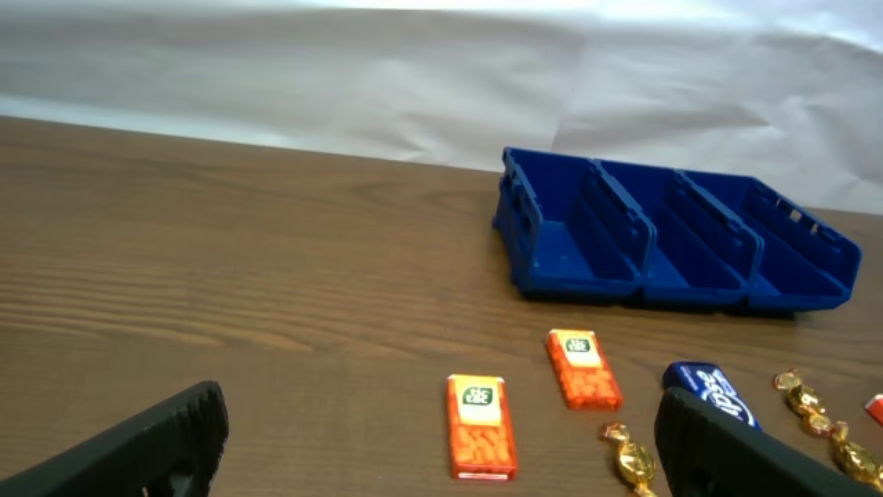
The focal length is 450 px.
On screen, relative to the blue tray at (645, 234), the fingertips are lower.
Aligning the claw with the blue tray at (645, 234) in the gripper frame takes 0.158 meters to the right and 0.078 meters down.
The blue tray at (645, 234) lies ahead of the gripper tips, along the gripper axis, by 0.274 meters.
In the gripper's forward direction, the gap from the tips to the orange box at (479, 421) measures 0.125 meters.
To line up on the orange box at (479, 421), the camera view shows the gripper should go down.
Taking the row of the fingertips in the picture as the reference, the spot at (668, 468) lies below it.
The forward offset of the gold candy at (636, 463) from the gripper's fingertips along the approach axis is 0.114 meters.
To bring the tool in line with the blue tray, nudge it right.
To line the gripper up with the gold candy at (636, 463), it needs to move 0.113 meters to the right.
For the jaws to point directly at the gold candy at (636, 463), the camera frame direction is down.
